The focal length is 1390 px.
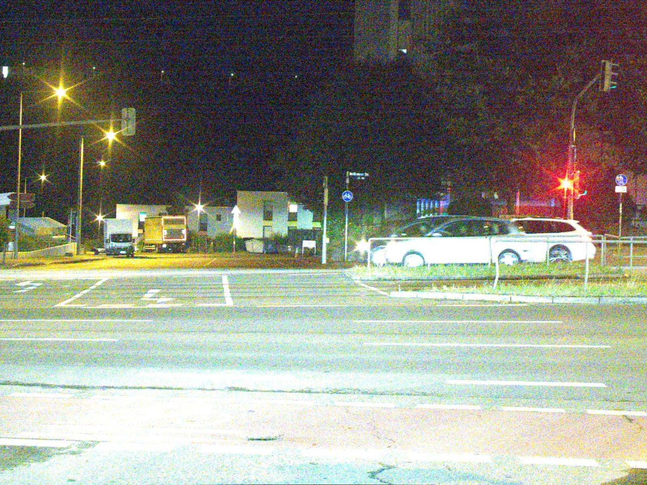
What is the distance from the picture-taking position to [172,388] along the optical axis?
12774 mm

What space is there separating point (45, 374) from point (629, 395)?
5640 millimetres

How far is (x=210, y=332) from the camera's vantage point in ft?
61.7

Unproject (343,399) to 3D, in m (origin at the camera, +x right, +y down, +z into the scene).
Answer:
(0.18, 1.38, 12.32)

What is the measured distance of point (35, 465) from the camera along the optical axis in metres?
8.65

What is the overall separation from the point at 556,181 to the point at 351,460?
4328cm

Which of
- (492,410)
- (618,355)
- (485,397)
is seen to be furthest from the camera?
(618,355)

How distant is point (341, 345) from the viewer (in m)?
17.0

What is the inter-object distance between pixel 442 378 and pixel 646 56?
42.1 m

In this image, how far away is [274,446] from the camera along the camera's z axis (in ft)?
31.5

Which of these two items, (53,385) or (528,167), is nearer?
(53,385)

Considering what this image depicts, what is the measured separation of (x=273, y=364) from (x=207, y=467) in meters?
6.03

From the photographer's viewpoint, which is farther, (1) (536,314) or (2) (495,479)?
(1) (536,314)

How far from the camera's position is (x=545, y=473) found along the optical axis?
883 cm

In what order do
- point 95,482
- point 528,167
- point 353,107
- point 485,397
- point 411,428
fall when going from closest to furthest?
point 95,482 < point 411,428 < point 485,397 < point 528,167 < point 353,107

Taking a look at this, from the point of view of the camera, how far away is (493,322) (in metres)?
20.4

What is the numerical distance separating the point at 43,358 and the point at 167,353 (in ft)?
5.15

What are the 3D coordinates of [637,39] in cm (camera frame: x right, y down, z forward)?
(1227, -790, 5427)

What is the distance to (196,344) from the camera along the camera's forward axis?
1688 cm

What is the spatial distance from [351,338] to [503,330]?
247 centimetres

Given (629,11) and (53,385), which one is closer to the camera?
(53,385)

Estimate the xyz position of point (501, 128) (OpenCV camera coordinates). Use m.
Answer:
(6.56, -4.17, 51.15)

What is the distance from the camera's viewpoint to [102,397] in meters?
12.1
